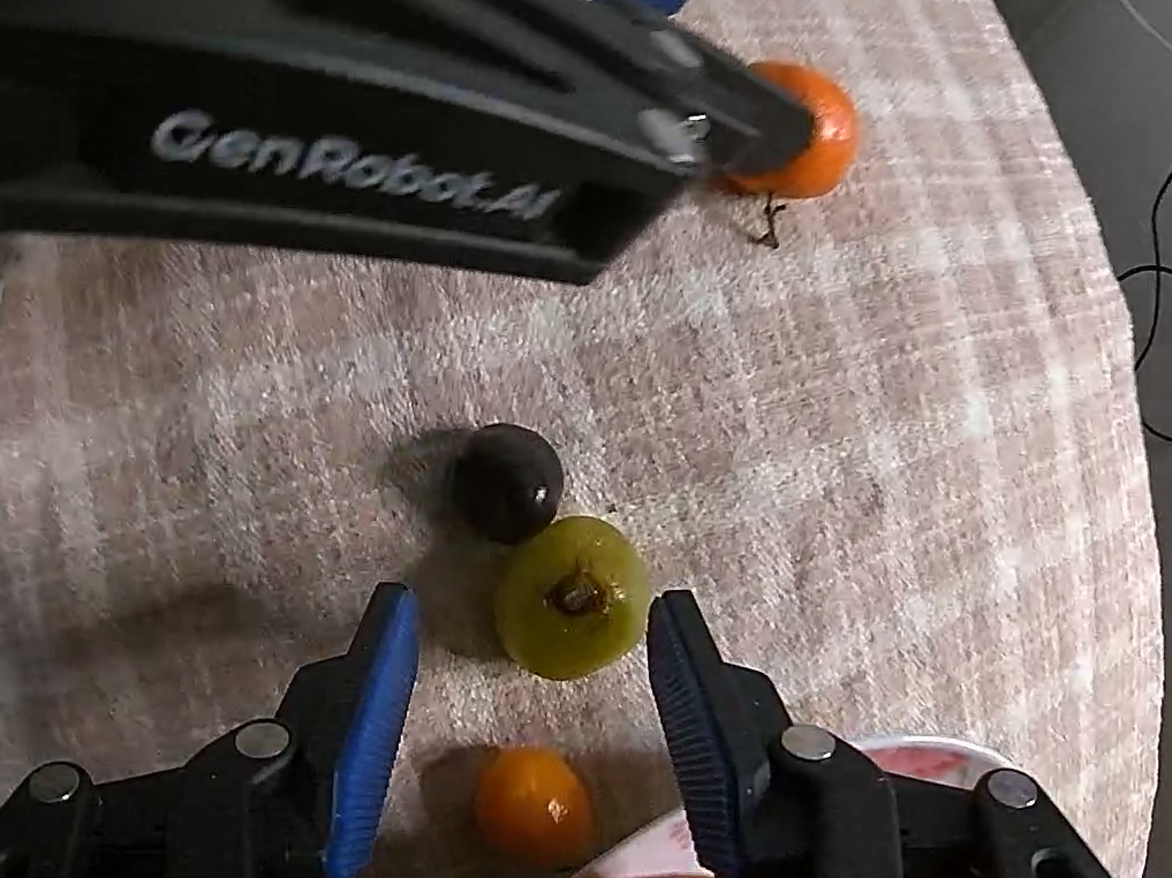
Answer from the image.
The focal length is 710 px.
From this view, does the dark round fruit near (508, 481) appear wider than 1 cm? Answer yes or no.
yes

In the image, going from the dark round fruit near (508, 481) to the small orange fruit near (532, 799), is the direction up or down?
down

Looking at the picture, is the green round fruit near (574, 599) down or up from the small orange fruit near (532, 799)? Just say which.
up

